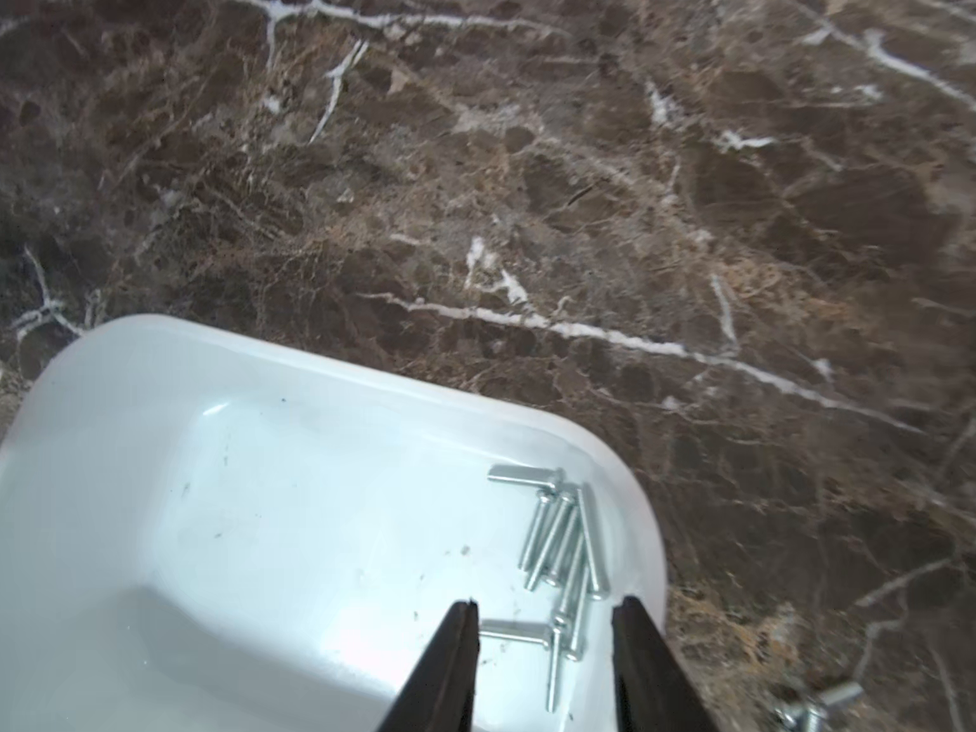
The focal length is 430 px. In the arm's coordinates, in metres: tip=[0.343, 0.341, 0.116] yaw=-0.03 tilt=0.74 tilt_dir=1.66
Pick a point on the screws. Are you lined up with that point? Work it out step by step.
Screws: at (560, 547)
Spot straight below the gripper: (564, 567)
Gap right in the picture ≈ -0.001 m
Gap up in the picture ≈ 0.007 m
Picture right, in the arm's axes = (cos(yaw), sin(yaw)) = (cos(-0.03), sin(-0.03)) = (1.000, -0.030)
Picture up, in the arm's axes = (-sin(yaw), cos(yaw)) = (0.030, 1.000)
Move = gap right × picture right + gap up × picture up = -0.001 × (1.000, -0.030) + 0.007 × (0.030, 1.000) = (-0.001, 0.007) m
Goal = tip + move = (0.343, 0.341) + (-0.001, 0.007) = (0.342, 0.348) m
Length of the move = √((-0.001)² + 0.007²) = 0.007 m
Lined up (within 0.02 m)? 0.007 < 0.02, so yes
